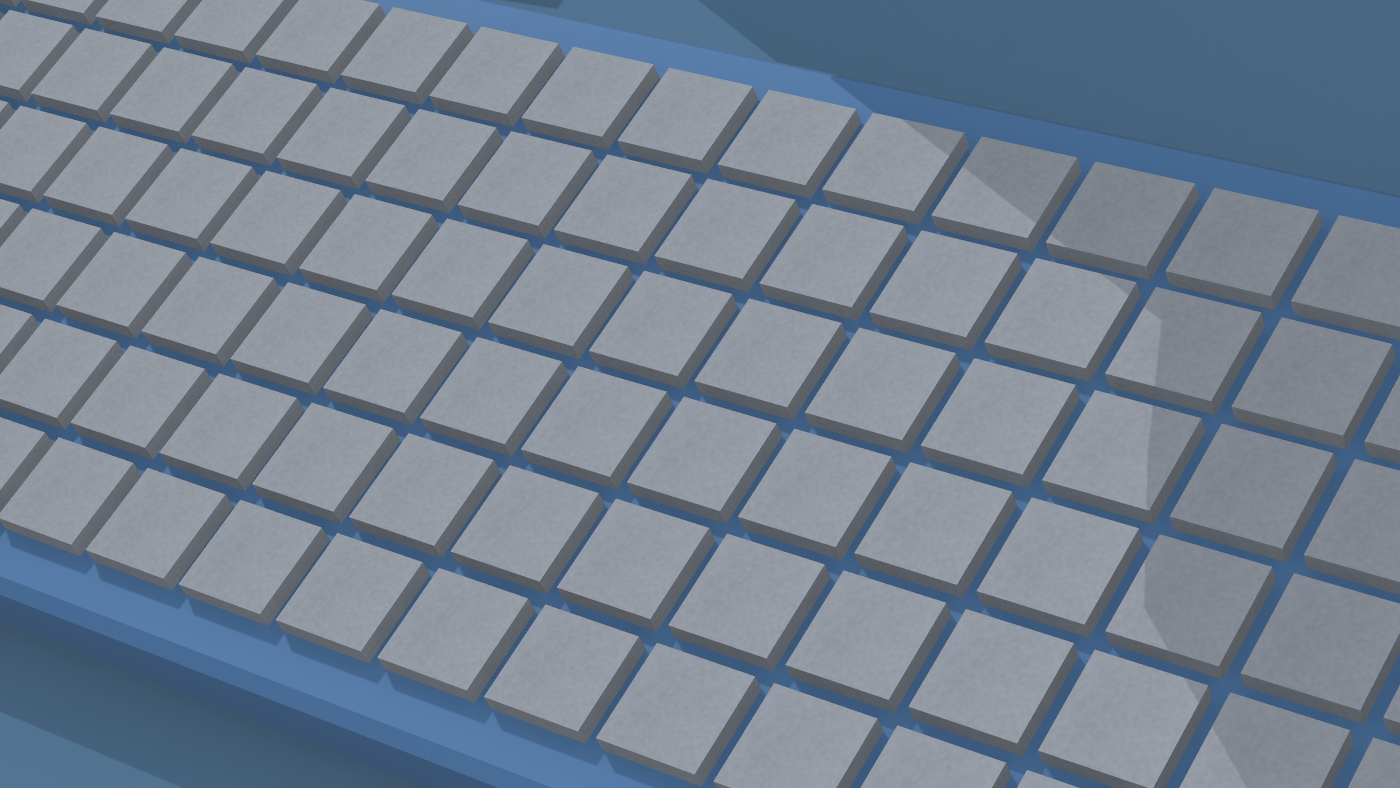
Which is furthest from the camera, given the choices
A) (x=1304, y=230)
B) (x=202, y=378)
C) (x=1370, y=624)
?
(x=202, y=378)

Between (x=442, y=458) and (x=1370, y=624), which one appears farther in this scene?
(x=442, y=458)

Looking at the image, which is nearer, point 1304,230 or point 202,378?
point 1304,230

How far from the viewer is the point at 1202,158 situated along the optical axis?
442mm

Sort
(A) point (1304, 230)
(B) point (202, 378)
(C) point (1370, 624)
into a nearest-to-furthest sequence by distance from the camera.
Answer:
(C) point (1370, 624), (A) point (1304, 230), (B) point (202, 378)

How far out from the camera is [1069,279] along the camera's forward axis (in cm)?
43.1

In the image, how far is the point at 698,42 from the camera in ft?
1.692

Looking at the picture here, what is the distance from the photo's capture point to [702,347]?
1.463 feet

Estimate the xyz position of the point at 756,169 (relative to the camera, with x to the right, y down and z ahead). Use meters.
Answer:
(0.009, -0.034, 0.464)

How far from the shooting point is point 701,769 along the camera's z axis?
0.399 metres

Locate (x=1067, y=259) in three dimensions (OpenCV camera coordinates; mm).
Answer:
(52, -19, 437)

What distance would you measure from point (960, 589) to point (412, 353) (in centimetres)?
10.1

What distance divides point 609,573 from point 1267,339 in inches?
3.75

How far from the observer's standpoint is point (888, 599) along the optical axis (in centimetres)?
40.6

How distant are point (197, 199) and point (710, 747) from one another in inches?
5.93

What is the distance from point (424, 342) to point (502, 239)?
0.070 feet

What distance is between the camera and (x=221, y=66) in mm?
518

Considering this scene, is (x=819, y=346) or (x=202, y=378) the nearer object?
(x=819, y=346)

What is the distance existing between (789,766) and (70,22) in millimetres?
225

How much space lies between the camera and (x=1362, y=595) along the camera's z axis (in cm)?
38.4

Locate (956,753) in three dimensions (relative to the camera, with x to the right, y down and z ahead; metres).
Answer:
(0.032, 0.045, 0.387)

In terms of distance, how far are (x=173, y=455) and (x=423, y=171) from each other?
61 mm

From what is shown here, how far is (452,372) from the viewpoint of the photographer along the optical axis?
0.456 meters
